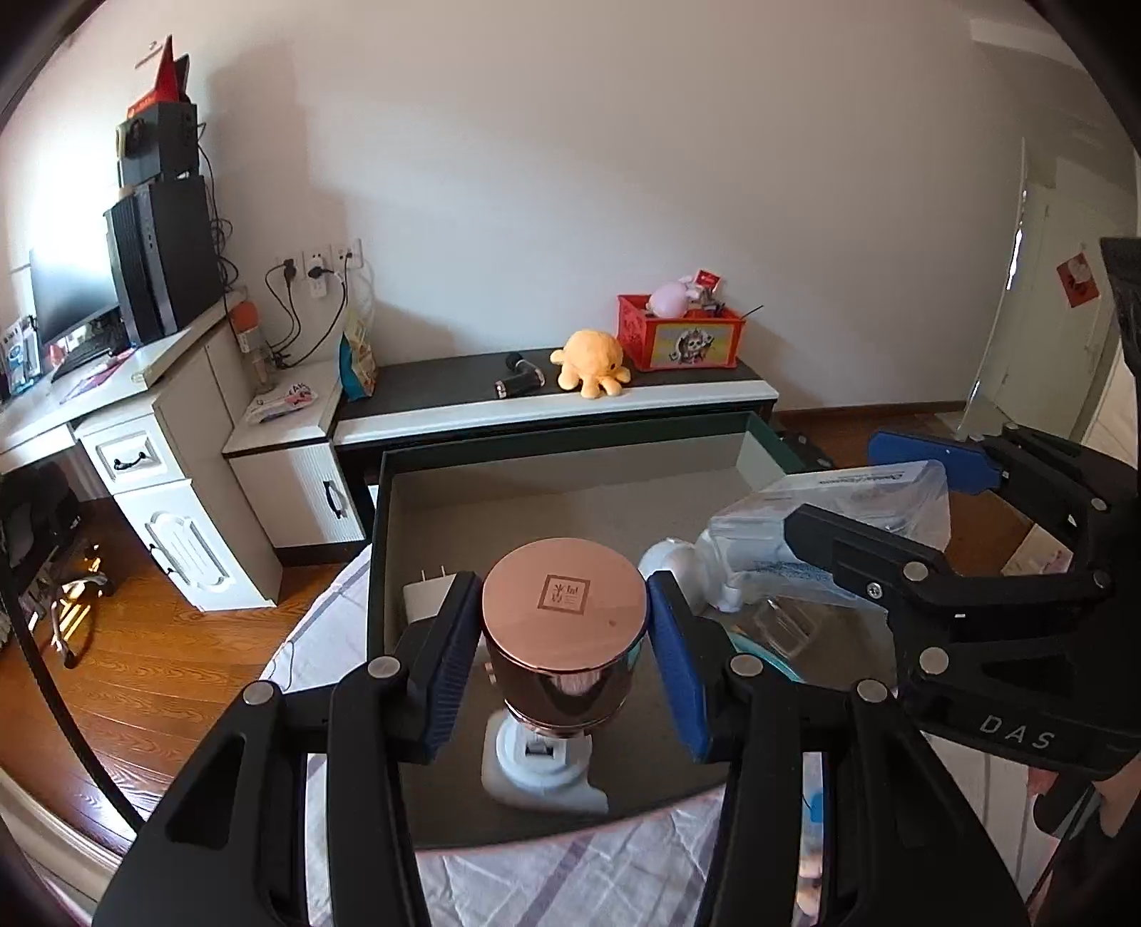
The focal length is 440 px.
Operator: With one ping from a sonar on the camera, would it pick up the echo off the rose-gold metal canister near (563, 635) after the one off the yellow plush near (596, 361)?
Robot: No
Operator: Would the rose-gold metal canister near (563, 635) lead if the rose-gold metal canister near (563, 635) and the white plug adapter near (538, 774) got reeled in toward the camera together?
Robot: Yes
